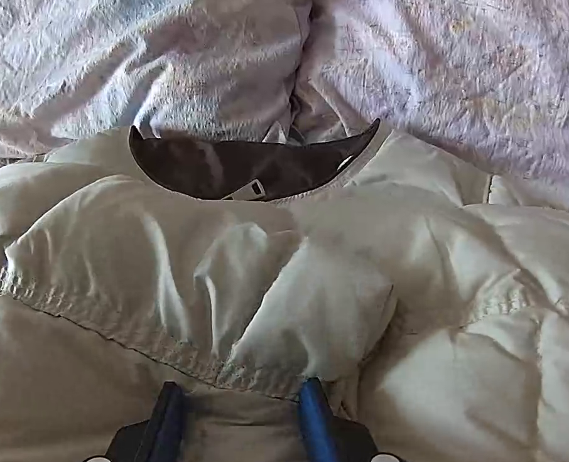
Input: depth of the puffy cream jacket at column 465, row 366
Use centimeters. Just the number.
Output: 10.3
Input: Does the spot at column 389, row 152 sit beyond the 10 cm mark from the camera? True or false?
Output: true
Input: Is the spot at column 442, row 382 more remote from the camera than the spot at column 362, row 107? True or false?
Output: false
